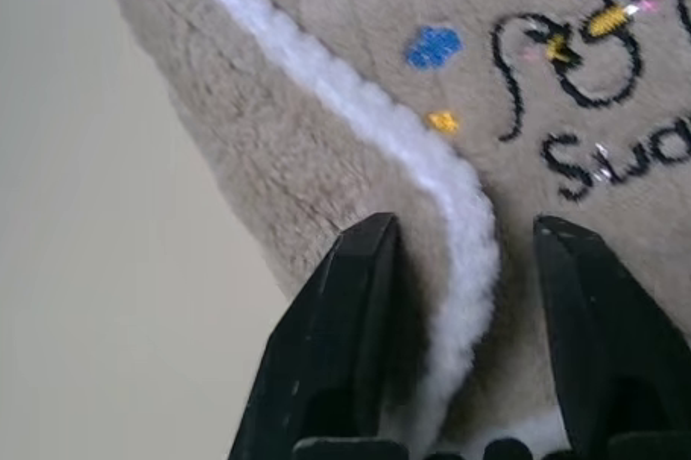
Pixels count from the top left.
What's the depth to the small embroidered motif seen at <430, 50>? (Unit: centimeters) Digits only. 12.5
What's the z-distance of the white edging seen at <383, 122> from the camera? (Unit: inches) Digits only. 4.9
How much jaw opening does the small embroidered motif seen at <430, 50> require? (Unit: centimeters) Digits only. 1.1
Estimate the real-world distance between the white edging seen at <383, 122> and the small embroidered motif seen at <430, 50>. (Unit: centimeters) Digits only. 1.8
